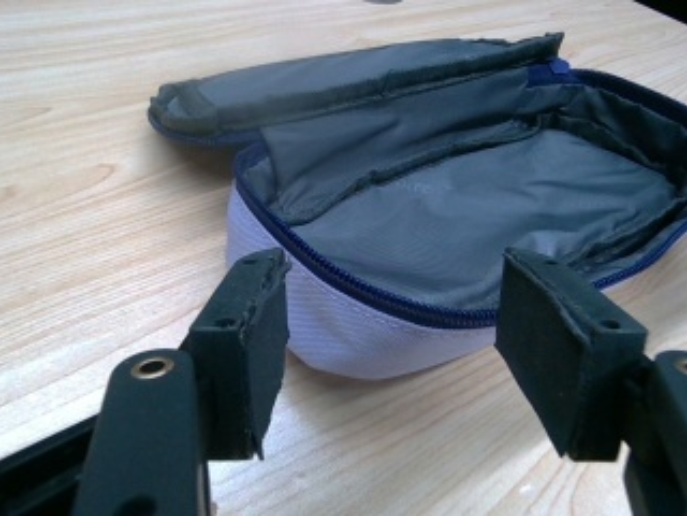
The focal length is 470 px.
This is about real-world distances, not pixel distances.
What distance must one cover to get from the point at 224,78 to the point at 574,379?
23.1 cm

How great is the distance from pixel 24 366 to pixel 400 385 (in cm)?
12.7

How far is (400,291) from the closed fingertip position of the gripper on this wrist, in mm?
65

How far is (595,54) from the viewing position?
364 mm

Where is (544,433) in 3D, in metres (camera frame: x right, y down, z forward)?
(0.068, 0.059, 0.156)

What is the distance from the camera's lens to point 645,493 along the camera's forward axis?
6.2 centimetres

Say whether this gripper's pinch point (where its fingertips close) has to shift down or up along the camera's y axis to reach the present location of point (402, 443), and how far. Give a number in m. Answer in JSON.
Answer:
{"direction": "down", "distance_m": 0.052}

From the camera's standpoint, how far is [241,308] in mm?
76

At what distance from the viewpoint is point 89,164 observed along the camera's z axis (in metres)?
0.224

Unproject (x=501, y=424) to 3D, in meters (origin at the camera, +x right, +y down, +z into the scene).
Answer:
(0.054, 0.057, 0.157)

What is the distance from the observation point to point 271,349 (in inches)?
3.27

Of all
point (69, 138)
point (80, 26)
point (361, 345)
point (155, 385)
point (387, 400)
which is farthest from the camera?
point (80, 26)

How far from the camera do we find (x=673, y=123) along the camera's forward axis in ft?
0.723

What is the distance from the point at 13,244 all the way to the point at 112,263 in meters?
0.042

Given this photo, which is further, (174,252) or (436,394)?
(174,252)

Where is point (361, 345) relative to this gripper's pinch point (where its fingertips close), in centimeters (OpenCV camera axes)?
(-0.6, 1.6, 1.6)

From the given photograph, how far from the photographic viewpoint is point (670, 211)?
20.0 cm

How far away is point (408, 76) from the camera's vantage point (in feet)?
0.698

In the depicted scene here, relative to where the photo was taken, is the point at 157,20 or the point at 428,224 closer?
the point at 428,224

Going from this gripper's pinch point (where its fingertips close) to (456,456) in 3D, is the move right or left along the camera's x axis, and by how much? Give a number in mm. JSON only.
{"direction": "right", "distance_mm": 26}

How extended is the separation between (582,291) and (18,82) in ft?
1.019

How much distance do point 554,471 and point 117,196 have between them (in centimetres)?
20.6

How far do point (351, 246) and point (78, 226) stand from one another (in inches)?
4.57

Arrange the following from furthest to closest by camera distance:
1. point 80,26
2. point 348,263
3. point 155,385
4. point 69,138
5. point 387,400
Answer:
point 80,26, point 69,138, point 348,263, point 387,400, point 155,385

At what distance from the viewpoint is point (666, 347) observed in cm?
18.4

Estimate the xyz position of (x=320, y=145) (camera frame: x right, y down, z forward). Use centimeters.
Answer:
(-1.0, -5.0, 20.6)

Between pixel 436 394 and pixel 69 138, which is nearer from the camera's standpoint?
pixel 436 394
